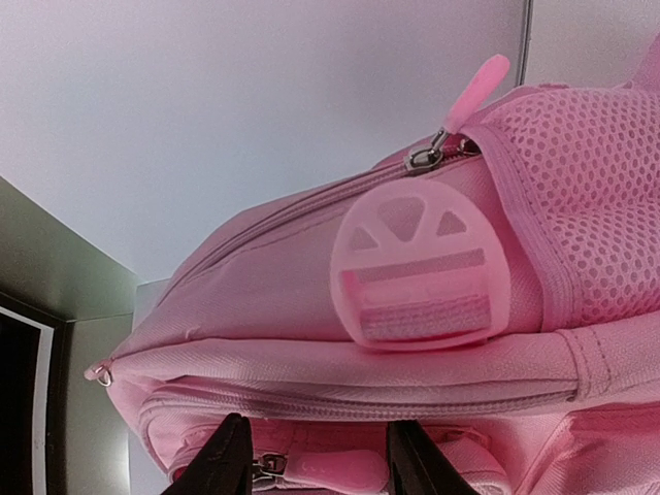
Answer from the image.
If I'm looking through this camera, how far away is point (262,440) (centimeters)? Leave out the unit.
9.4
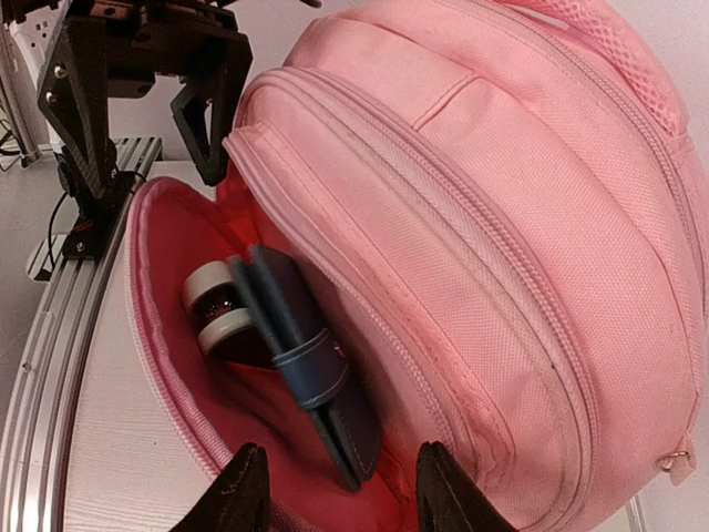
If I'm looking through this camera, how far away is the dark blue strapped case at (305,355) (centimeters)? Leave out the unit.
13.8
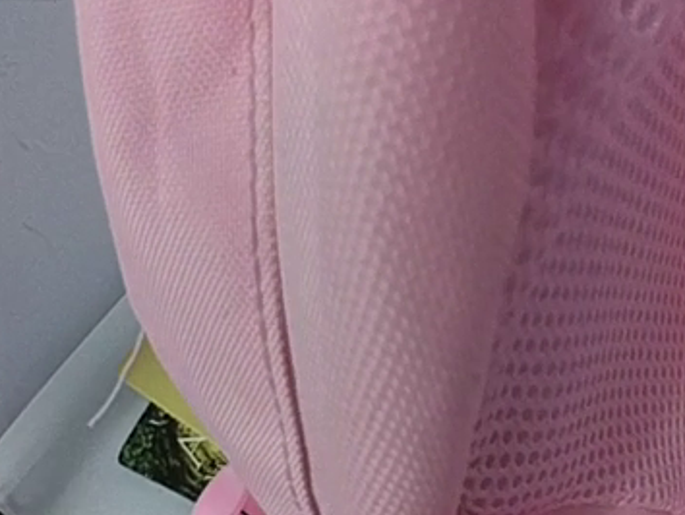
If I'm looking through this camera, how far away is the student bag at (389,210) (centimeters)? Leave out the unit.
5.9
